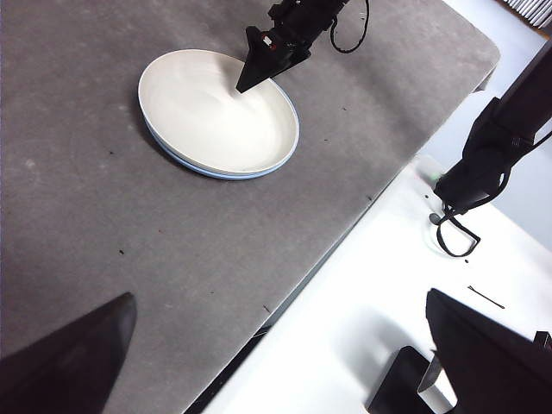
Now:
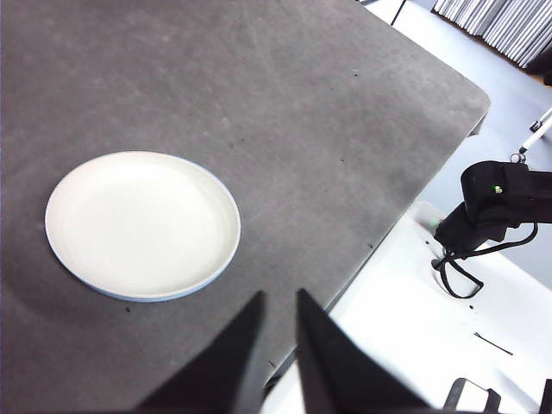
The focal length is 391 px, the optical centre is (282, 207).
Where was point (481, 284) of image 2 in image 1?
[478, 239]
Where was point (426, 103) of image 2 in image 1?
[434, 52]
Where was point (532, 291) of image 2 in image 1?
[528, 248]
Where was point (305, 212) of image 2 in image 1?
[304, 161]
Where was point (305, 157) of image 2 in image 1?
[306, 104]
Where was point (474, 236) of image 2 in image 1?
[473, 189]
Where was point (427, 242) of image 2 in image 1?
[426, 196]
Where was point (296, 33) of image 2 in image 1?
out of view
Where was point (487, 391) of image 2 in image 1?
hidden
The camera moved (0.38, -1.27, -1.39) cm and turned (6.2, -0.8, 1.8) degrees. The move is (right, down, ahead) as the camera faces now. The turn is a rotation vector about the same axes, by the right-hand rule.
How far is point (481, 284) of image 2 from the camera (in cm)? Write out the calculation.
Same point in image 1: (478, 239)
Lens distortion: small
Without the rotation = (478, 239) rotated by (-6.2, 0.8, -1.8) degrees = (489, 276)
Shift in x = 489 − 481 = 8 px, too small to triangulate
Estimated depth ≈ 56.0 cm
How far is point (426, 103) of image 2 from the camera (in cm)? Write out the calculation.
Same point in image 1: (434, 52)
Lens distortion: small
Without the rotation = (434, 52) rotated by (-6.2, 0.8, -1.8) degrees = (430, 94)
Shift in y = 94 − 103 = -9 px, too small to triangulate
Estimated depth ≈ 83.3 cm
